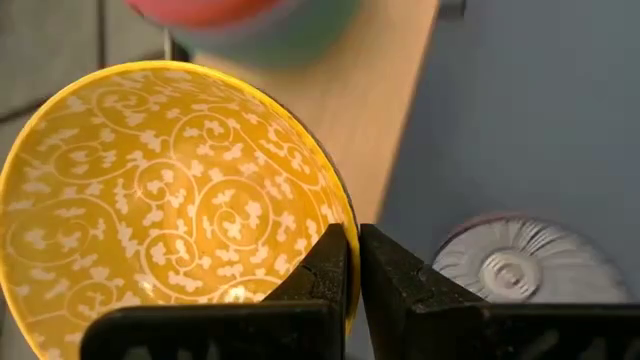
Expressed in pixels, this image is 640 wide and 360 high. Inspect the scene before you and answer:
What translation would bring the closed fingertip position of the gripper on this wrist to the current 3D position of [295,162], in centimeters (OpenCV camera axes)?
(-2.1, -2.7, 2.0)

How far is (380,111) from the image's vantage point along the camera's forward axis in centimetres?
22.3

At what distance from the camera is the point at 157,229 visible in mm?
148

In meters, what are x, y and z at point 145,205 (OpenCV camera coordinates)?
(-0.081, 0.011, 0.146)

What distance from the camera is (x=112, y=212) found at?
14.2 centimetres

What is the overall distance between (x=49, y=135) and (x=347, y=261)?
11.9 cm

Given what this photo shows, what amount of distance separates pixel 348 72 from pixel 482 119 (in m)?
0.201

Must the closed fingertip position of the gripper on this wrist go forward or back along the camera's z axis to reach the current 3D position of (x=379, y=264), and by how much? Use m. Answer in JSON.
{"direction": "back", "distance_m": 0.033}

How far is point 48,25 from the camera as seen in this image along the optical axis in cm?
197.8

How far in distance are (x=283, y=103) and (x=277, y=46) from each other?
0.210 ft

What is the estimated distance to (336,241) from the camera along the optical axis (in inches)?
3.52

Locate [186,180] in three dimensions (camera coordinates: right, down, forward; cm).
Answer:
(-6.2, -0.1, 14.7)

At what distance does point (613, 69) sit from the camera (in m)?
0.318

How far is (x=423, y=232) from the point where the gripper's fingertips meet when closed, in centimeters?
27.2

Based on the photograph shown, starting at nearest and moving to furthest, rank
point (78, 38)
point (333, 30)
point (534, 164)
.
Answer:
point (333, 30), point (534, 164), point (78, 38)

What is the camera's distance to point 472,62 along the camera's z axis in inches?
14.58

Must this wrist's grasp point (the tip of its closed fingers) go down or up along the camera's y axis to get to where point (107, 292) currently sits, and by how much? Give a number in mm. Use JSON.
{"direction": "down", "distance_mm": 28}

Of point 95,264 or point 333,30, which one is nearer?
point 95,264

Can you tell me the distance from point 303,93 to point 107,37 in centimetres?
208.0

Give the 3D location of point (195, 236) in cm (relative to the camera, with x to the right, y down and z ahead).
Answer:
(-5.9, 2.5, 14.9)

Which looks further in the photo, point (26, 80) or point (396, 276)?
point (26, 80)

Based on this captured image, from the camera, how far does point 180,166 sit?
14.5cm

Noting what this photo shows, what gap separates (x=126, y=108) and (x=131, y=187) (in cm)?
3.8

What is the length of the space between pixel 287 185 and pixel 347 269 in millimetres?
61

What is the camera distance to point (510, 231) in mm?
256

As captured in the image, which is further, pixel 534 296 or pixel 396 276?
pixel 534 296

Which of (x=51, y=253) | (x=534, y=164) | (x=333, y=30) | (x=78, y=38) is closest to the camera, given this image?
(x=51, y=253)
